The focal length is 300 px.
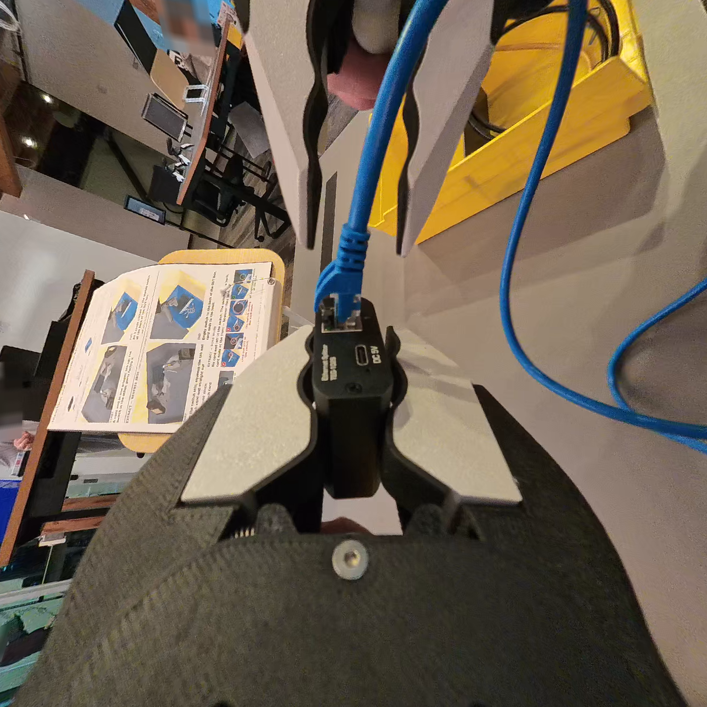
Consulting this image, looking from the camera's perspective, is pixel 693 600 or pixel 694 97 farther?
pixel 694 97

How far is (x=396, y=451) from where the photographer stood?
0.07m

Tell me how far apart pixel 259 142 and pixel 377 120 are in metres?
4.03

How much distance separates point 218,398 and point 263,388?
1.3 centimetres

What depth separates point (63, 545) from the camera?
15.994ft

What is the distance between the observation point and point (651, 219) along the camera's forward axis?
270mm

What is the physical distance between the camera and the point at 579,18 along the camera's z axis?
97 millimetres

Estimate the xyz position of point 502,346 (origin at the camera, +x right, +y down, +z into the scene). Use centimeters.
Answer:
(17.6, -0.8, 35.0)

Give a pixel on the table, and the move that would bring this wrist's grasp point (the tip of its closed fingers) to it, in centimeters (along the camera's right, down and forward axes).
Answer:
(535, 344), offset (19.9, 0.1, 18.1)

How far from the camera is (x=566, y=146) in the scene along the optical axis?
0.30 meters

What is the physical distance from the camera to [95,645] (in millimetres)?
42

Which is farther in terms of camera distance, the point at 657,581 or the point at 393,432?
the point at 657,581

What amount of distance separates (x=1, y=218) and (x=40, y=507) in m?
4.17

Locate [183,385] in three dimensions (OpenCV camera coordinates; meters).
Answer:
(-0.261, 0.049, 0.455)

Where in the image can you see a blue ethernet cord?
[376, 126]

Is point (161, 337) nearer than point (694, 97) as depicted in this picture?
No

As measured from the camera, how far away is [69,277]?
3.69m

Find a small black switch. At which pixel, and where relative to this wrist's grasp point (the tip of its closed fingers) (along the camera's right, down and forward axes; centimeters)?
(354,367), offset (0.0, 1.4, -6.2)

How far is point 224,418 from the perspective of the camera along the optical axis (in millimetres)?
80

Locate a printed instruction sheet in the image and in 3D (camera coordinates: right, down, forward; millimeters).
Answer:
(160, 344), at (-310, -14, 477)

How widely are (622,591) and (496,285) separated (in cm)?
37.0
